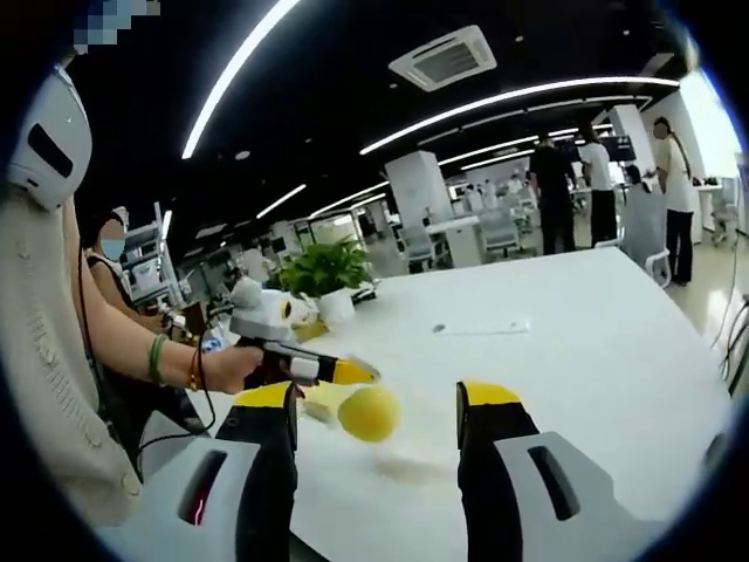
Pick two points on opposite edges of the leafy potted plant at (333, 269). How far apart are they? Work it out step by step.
Physical size ≈ 27.2 cm
Opposite edges: (312, 296), (355, 242)
Size in the image = √((355 − 312)² + (296 − 242)²) = 69 px
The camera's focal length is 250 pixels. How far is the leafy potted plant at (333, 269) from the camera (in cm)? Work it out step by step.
Depth = focal length × physical size / size in the image = 250 × 27.2 / 69 = 98.6 cm
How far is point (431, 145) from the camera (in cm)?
541.5
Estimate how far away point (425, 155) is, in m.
5.177
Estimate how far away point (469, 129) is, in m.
4.685
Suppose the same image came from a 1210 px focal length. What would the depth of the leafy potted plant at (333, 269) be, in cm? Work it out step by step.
Depth = focal length × physical size / size in the image = 1210 × 27.2 / 69 = 477.0 cm
